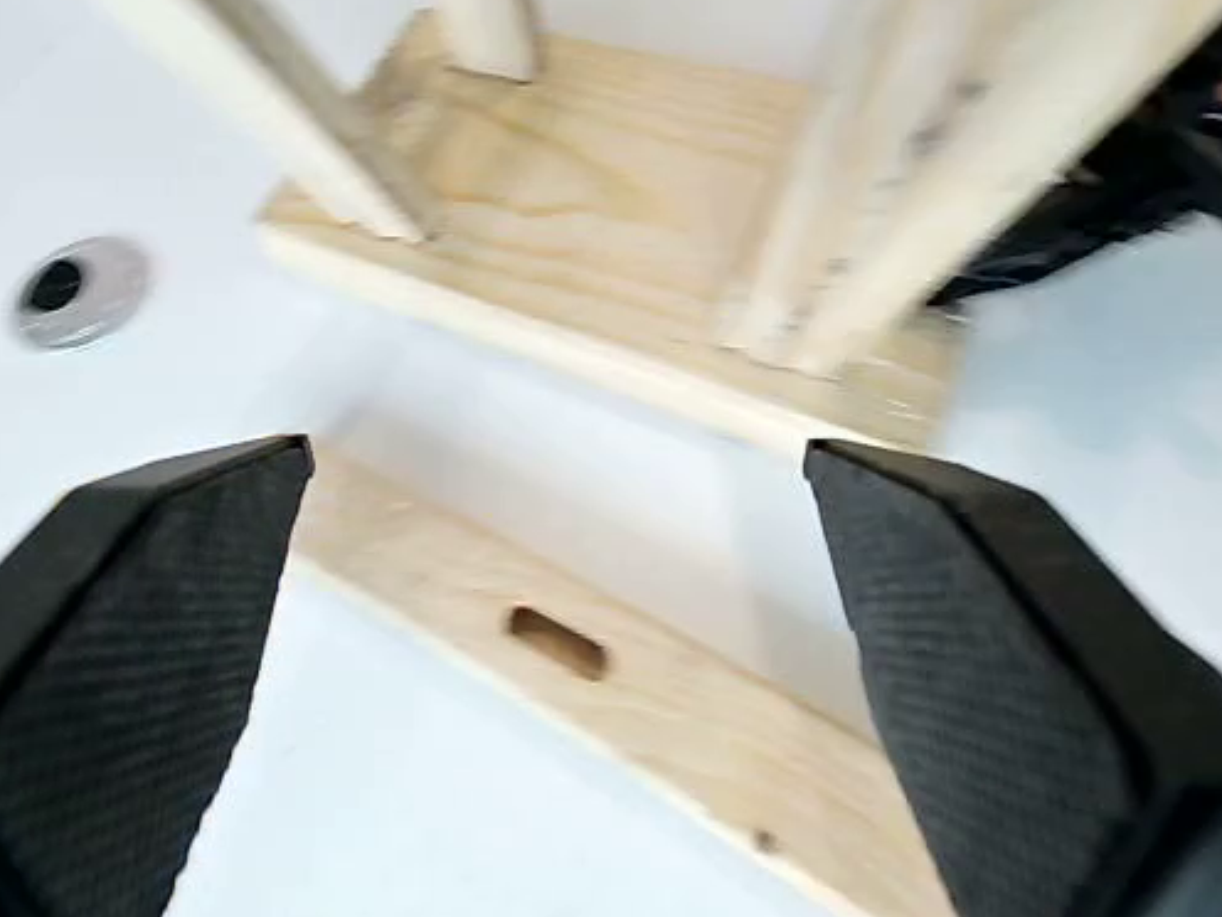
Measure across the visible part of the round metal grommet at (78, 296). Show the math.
Actual size ≈ 5.0 cm
Opposite edges: (31, 344), (130, 245)
Apparent size = √((130 - 31)² + (344 - 245)²) = 140 px
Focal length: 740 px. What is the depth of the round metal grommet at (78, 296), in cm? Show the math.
Distance from the camera = focal length × actual size / apparent size = 740 × 5.0 / 140 = 26.4 cm
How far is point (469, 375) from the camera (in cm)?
24.1
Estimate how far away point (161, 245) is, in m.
0.283
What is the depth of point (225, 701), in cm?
7.8
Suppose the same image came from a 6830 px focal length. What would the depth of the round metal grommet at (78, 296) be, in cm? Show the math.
Distance from the camera = focal length × actual size / apparent size = 6830 × 5.0 / 140 = 243.9 cm
